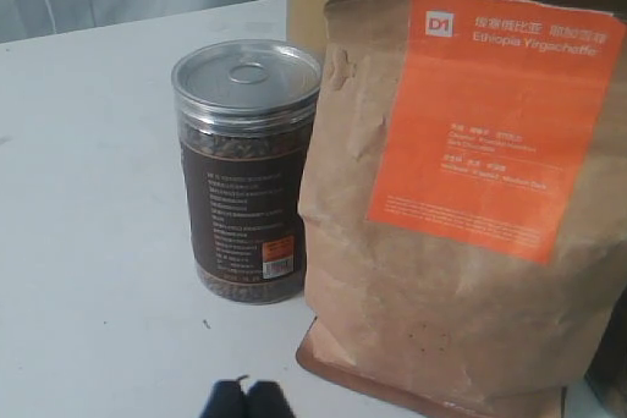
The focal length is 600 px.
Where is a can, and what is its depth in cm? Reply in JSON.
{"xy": [247, 169], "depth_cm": 27.1}
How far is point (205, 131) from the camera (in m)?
0.27
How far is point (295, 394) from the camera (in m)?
0.28
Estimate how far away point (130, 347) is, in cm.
31.0
